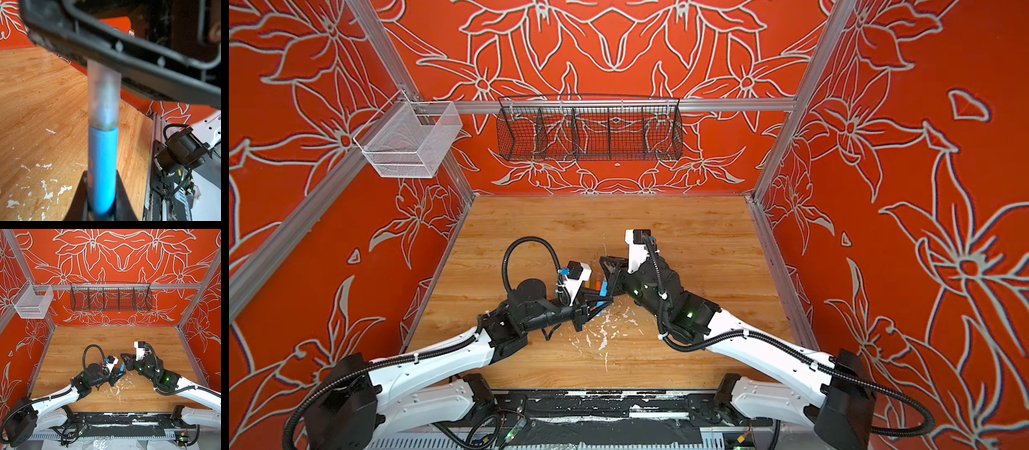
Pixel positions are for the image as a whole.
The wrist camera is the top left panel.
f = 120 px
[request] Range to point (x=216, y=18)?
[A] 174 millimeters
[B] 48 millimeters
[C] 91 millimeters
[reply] [B]
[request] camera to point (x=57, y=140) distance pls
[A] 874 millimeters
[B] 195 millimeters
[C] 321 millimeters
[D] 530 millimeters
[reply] [C]
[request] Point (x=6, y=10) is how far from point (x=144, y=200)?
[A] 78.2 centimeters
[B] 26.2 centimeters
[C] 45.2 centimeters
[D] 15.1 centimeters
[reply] [A]
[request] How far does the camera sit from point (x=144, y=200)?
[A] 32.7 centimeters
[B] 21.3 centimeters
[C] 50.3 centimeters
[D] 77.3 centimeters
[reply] [A]
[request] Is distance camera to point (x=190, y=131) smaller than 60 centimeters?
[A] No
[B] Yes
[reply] [B]
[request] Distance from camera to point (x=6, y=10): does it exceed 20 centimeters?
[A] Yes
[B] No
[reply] [A]
